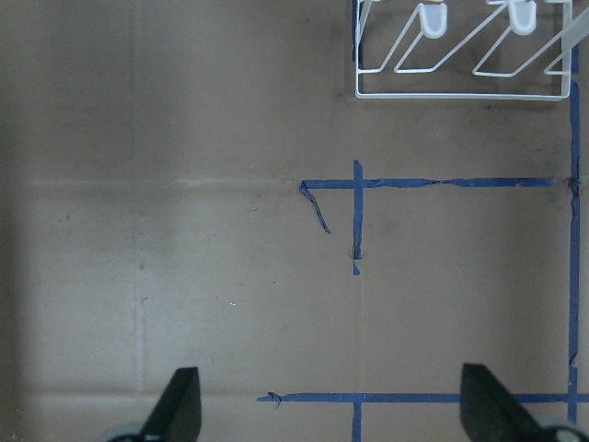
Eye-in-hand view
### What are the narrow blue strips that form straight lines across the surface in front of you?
They are strips of blue tape stuck to the surface.

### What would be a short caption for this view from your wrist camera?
Taped work surface with a wire rack

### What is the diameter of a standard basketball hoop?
A standard basketball hoop is 18 inches across, or about 46 cm.

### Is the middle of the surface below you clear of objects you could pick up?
Yes, it's clear

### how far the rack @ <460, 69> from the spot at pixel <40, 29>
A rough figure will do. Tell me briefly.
About 19 in apart.

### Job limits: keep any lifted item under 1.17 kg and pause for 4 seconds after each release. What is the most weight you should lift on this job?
Under 1.17 kg

